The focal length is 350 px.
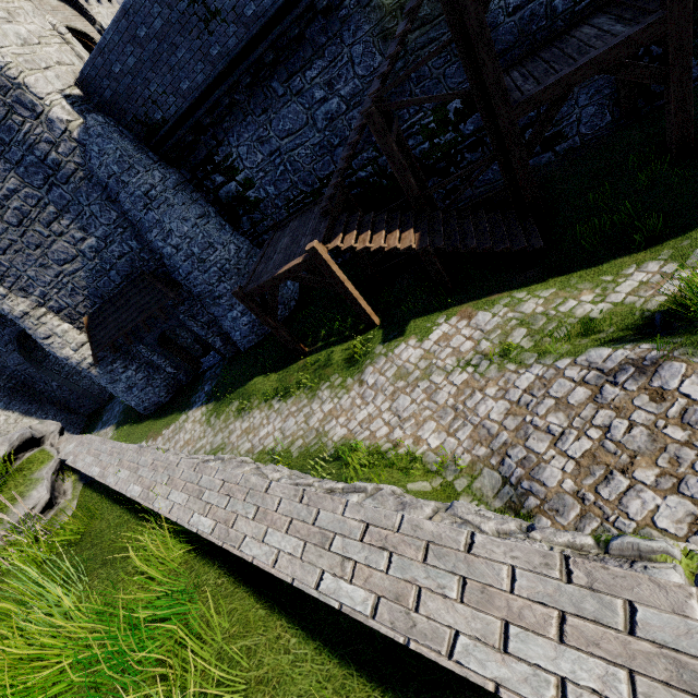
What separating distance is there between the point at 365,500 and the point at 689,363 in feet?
15.6

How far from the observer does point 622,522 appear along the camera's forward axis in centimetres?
422

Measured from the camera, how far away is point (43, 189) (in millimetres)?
12008

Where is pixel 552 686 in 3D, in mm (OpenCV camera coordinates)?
(673, 1117, 1155)

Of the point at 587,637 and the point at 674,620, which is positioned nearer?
the point at 674,620

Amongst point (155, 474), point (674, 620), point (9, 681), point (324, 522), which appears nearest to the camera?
point (674, 620)

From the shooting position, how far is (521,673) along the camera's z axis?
1.21 meters

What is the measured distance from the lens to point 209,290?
13.9m

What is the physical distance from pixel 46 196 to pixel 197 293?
574 centimetres

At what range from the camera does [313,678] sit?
223 centimetres

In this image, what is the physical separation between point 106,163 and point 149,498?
40.5ft

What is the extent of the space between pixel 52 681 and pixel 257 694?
1.51 meters

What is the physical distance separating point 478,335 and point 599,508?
4321 mm

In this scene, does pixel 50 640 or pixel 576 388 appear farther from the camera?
pixel 576 388

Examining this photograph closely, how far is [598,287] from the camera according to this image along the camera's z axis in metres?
7.16

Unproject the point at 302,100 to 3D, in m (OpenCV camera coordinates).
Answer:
(-1.49, -7.98, 11.22)

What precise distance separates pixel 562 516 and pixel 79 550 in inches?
239

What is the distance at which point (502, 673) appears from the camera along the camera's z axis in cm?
124

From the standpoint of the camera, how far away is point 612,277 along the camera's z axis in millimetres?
7137

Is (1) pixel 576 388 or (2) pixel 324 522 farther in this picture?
(1) pixel 576 388

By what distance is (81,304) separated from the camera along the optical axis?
50.1ft

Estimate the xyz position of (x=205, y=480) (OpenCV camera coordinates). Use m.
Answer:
(-1.25, 1.15, 3.05)

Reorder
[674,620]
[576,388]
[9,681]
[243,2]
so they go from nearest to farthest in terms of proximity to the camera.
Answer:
[674,620] < [9,681] < [576,388] < [243,2]
